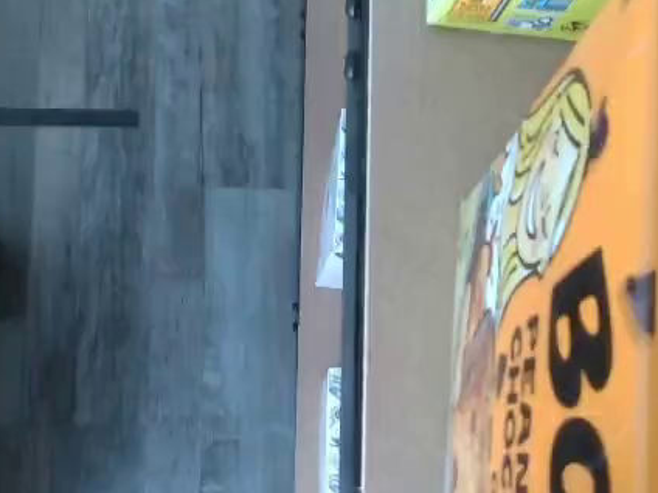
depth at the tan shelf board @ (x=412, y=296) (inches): 10.2
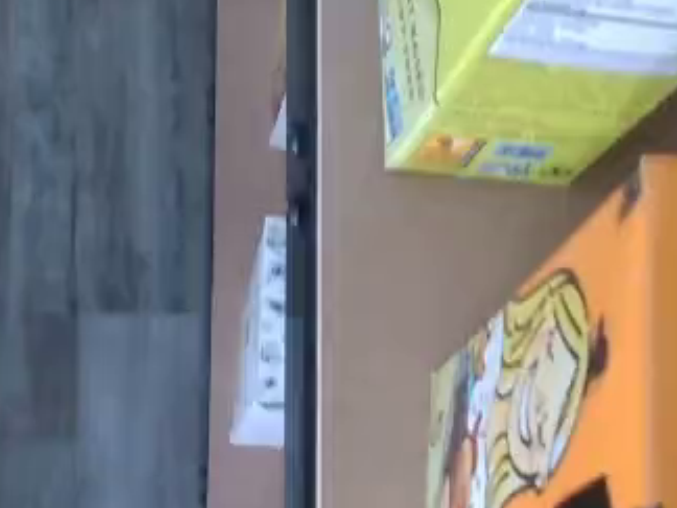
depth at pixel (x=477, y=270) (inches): 12.2
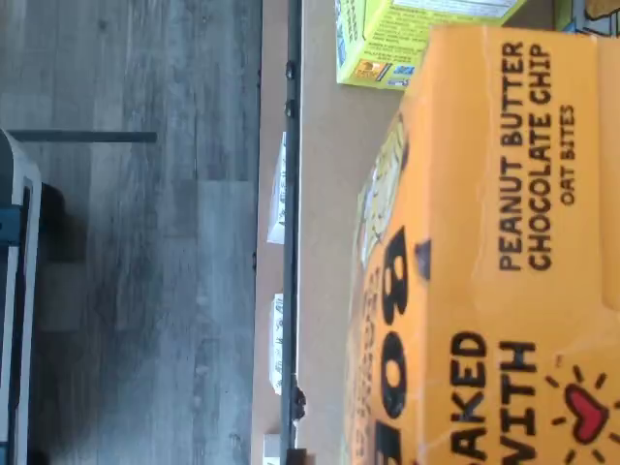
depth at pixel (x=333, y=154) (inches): 10.6
